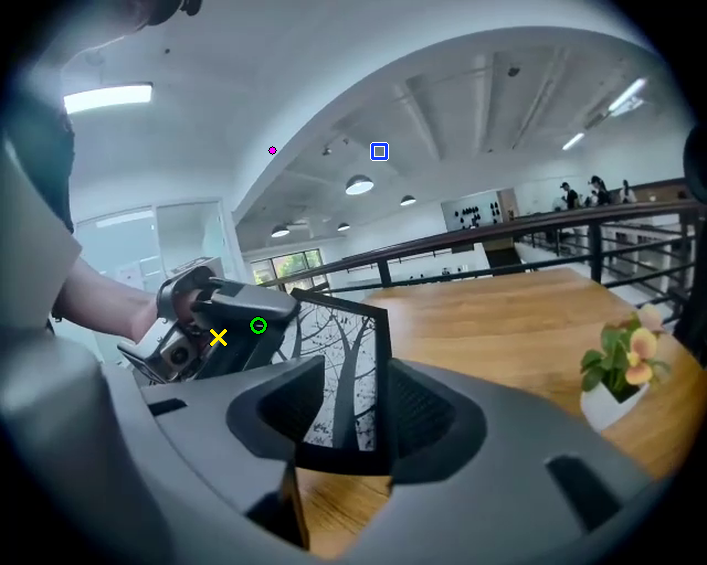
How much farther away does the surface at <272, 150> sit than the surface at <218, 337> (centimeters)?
119 cm
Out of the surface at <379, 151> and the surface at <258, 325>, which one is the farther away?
The surface at <379, 151>
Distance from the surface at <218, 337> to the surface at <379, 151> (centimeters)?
474 cm
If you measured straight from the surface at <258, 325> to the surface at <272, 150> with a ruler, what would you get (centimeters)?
191 cm
